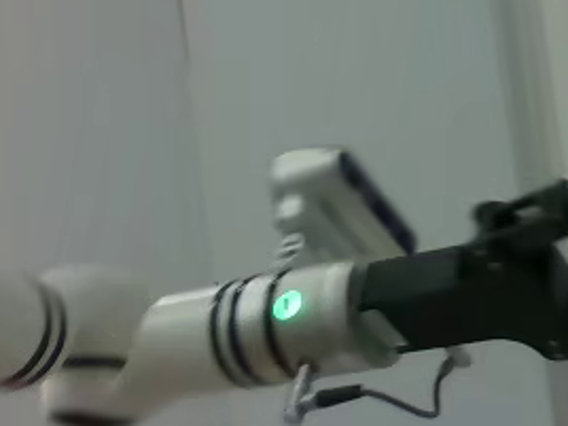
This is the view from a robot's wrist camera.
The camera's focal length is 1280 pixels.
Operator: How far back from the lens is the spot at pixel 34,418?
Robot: 1.50 m from the camera.
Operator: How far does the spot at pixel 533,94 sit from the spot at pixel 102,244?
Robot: roughly 0.53 m
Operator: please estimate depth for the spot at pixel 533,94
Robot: 1.44 m, roughly.
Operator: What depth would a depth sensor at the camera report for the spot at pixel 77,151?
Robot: 1.54 m or so.
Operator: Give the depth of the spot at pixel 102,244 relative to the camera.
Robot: The spot at pixel 102,244 sits about 1.53 m away.
